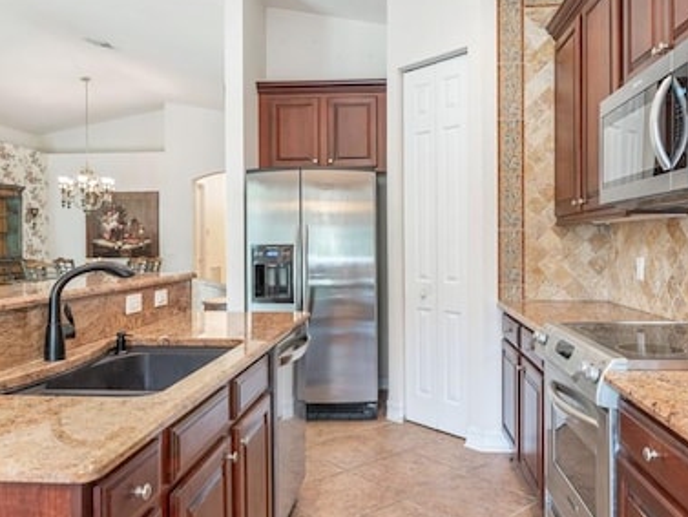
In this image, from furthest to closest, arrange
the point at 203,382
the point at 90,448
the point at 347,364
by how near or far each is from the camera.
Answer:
the point at 347,364 > the point at 203,382 > the point at 90,448

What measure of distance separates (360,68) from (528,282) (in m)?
2.46

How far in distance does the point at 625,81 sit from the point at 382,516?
2.17 meters

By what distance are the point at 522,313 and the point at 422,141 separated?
151 centimetres

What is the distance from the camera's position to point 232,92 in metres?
4.06

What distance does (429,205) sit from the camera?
376 centimetres

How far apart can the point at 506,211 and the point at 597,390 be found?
6.71ft

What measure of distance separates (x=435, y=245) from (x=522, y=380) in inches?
47.9

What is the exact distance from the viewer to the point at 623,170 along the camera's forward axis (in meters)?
2.03

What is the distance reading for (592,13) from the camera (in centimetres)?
247

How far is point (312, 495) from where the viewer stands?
113 inches

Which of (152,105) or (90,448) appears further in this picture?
(152,105)

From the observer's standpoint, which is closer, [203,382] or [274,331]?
[203,382]

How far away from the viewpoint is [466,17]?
349cm

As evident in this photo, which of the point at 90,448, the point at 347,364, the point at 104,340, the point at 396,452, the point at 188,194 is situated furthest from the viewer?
the point at 188,194

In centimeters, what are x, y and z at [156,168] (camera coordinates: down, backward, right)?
(-146, -930, -303)

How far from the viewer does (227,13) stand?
13.2 ft

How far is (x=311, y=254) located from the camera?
13.3ft

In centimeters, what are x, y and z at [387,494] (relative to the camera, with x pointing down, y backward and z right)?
(119, -286, 23)

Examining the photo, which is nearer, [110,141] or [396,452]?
[396,452]

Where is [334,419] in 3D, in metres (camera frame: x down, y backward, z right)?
(1.17, -4.12, -0.06)

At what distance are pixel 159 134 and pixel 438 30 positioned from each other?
692cm

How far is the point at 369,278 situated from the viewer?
13.3 feet
